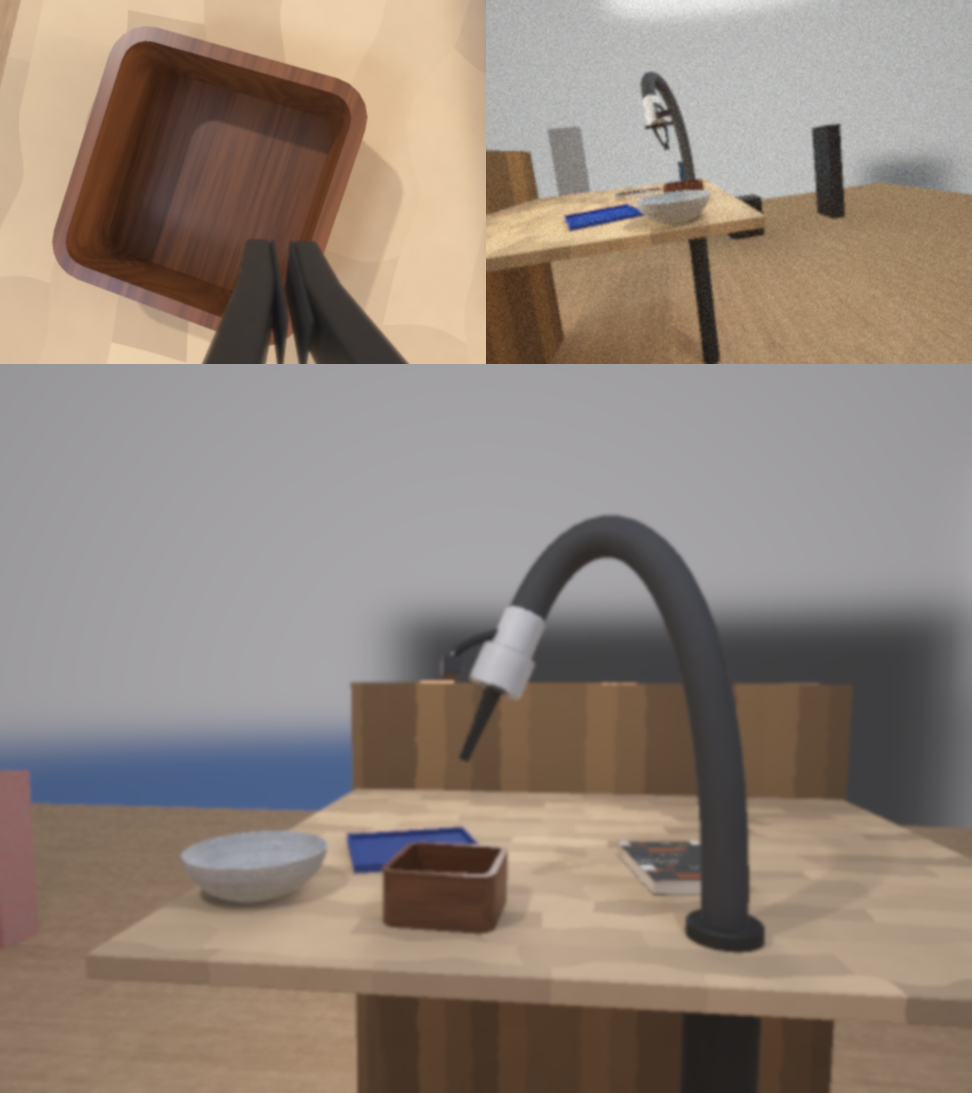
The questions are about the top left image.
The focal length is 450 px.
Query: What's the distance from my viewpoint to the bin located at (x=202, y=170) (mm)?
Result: About 304 mm.
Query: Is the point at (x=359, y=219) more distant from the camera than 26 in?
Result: No.
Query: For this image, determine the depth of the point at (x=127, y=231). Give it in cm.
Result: 30.5 cm or so.
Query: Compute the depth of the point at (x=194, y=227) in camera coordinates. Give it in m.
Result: It's 0.303 m away.
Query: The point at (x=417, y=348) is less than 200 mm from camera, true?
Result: No.
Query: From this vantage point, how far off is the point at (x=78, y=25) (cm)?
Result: Looks like 31.6 cm.
